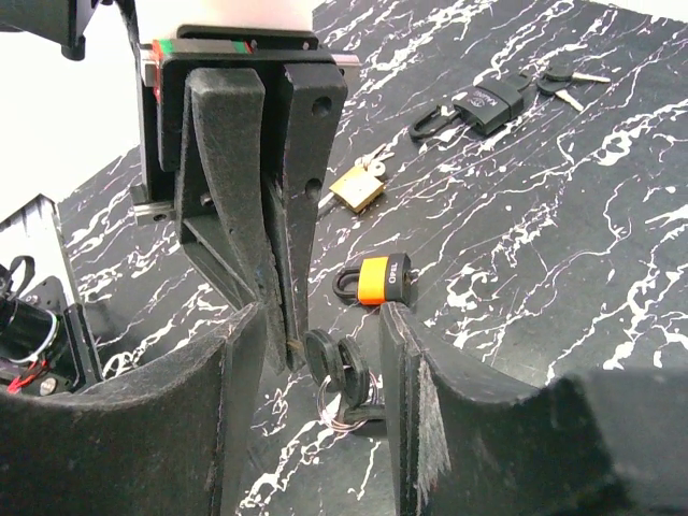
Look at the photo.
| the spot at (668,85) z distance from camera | 0.400 m |
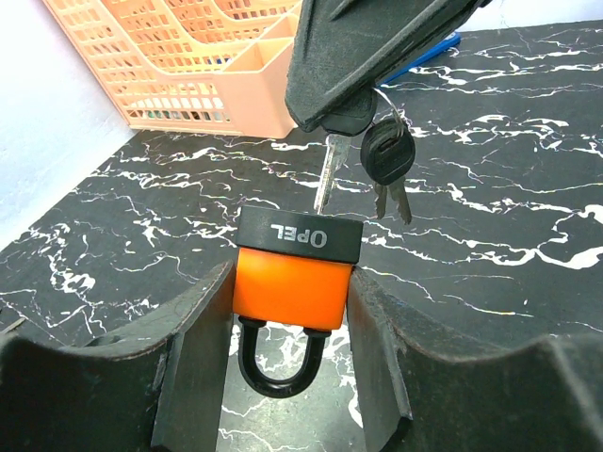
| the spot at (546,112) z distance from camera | 0.358 m |
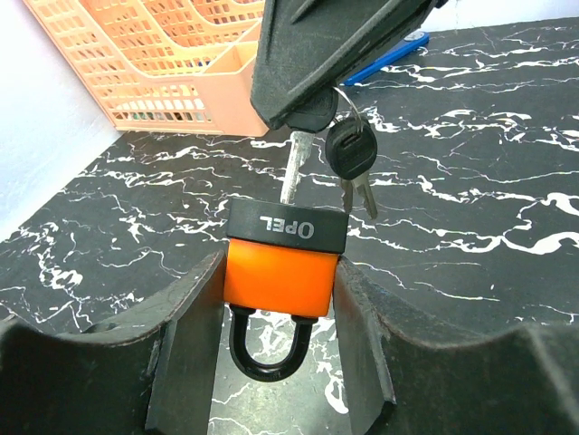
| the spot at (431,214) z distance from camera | 0.298 m |
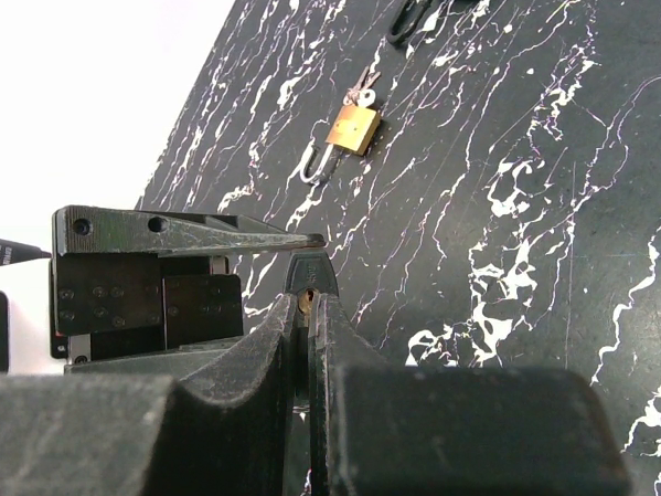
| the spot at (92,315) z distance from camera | 0.208 m |
